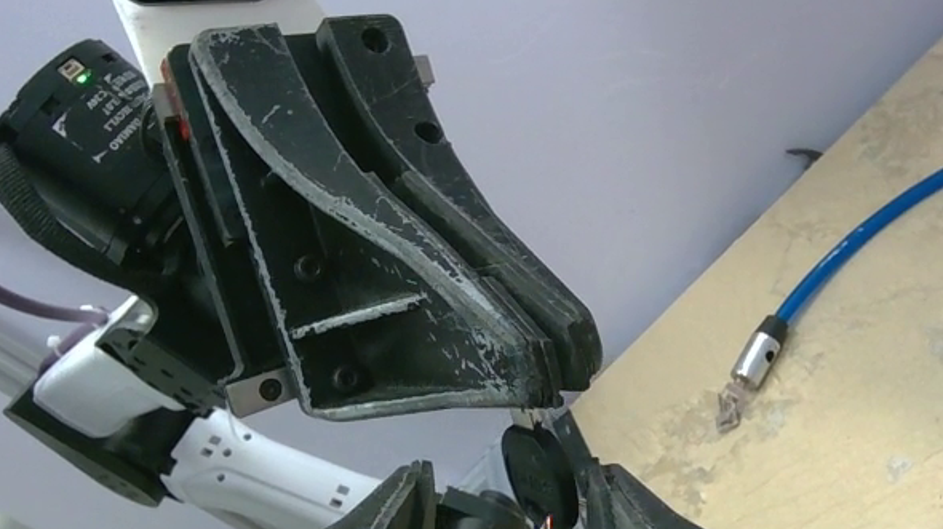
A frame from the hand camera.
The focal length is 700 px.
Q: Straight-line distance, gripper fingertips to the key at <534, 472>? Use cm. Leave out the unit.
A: 0.7
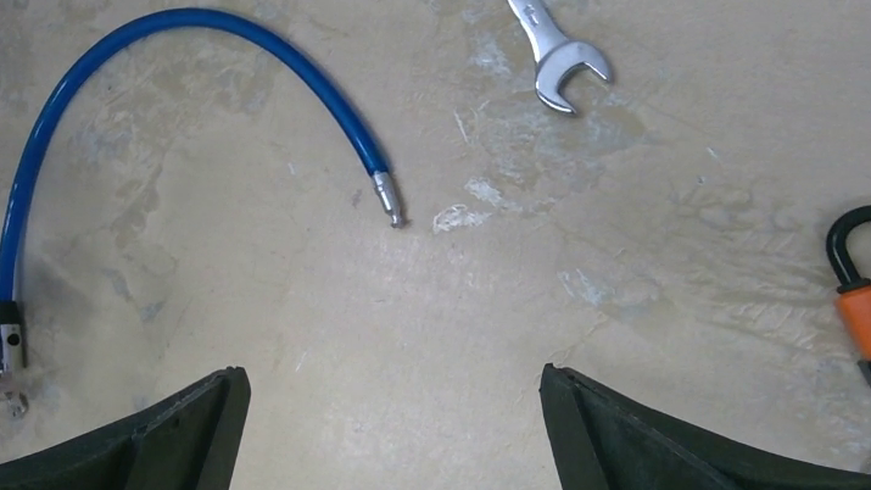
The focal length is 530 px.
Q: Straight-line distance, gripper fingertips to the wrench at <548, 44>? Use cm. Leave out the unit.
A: 20.1
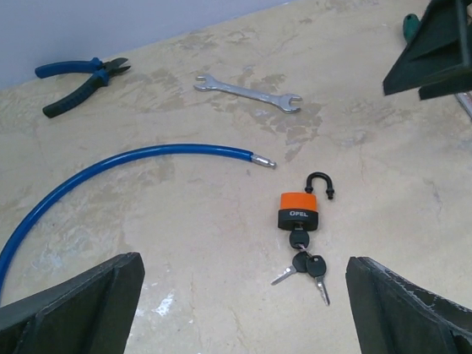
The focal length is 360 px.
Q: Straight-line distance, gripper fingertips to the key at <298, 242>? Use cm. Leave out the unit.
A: 25.8
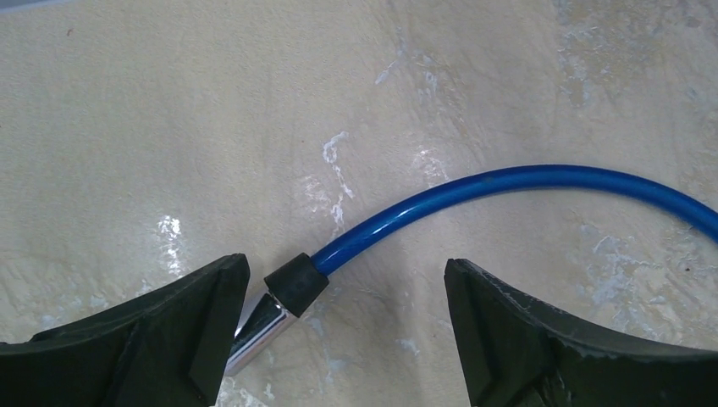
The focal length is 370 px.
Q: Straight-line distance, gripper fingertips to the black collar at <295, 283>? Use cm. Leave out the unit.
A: 2.8
